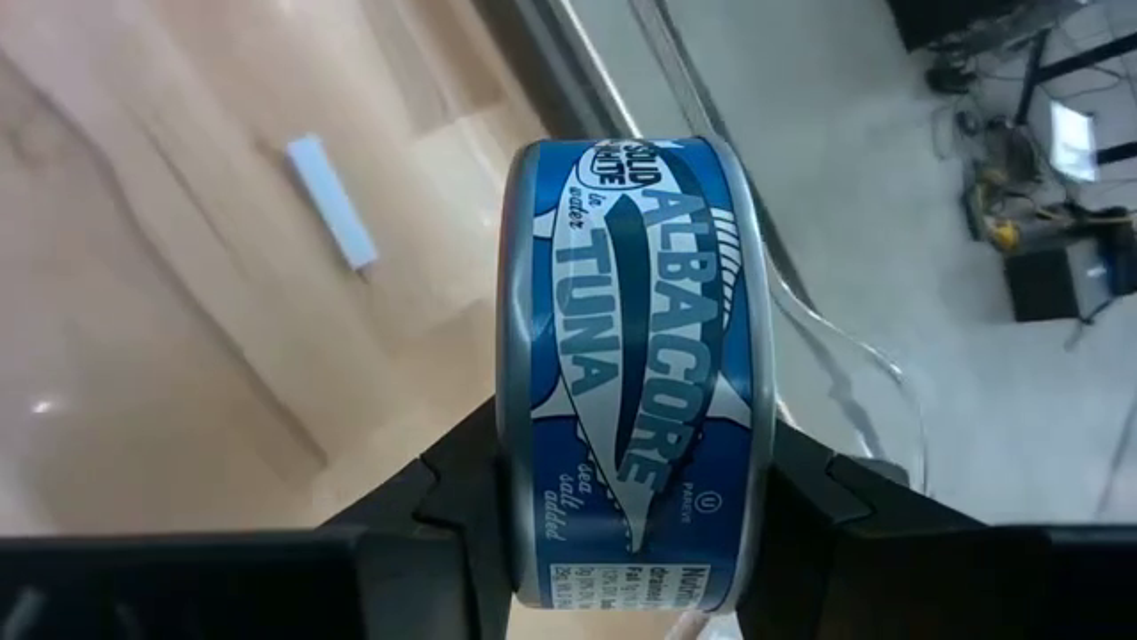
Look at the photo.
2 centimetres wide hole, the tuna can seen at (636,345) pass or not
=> nope
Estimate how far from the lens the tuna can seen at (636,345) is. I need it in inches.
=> 2.9 inches
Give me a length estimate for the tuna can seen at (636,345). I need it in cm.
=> 6.9 centimetres
